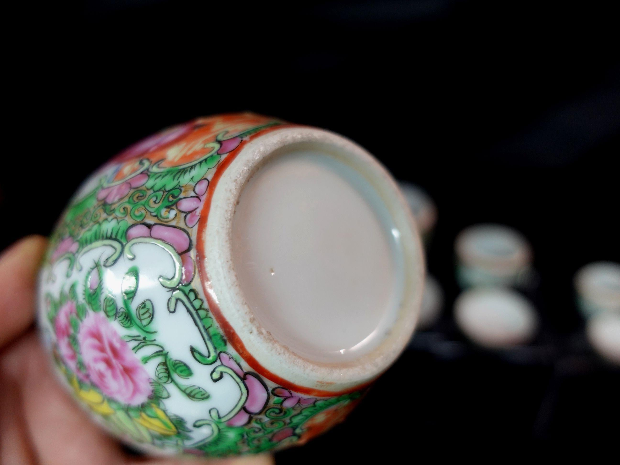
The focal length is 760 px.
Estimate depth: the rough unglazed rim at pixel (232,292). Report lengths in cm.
13.8 cm
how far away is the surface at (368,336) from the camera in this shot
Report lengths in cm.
15.7 cm
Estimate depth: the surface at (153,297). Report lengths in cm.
14.3 cm
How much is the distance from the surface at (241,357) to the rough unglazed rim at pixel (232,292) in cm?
1.2 cm
